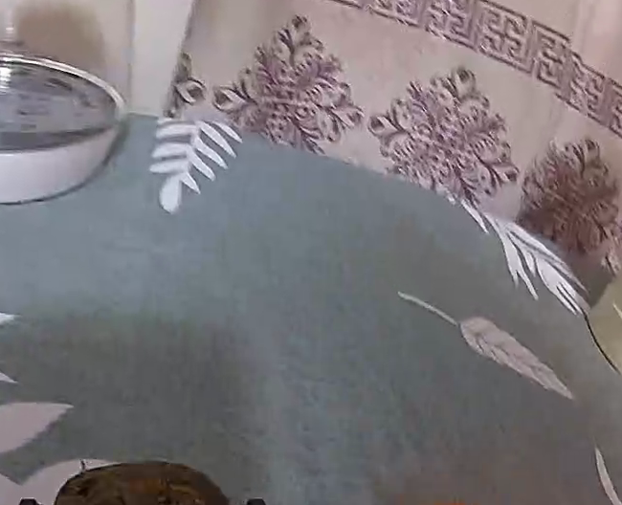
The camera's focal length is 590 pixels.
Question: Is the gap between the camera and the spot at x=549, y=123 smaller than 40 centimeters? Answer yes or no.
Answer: No.

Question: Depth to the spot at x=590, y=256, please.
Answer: 62.3 centimeters.

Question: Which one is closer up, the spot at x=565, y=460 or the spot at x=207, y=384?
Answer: The spot at x=207, y=384.

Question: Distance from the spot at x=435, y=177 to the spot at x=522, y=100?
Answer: 11.4 centimeters.

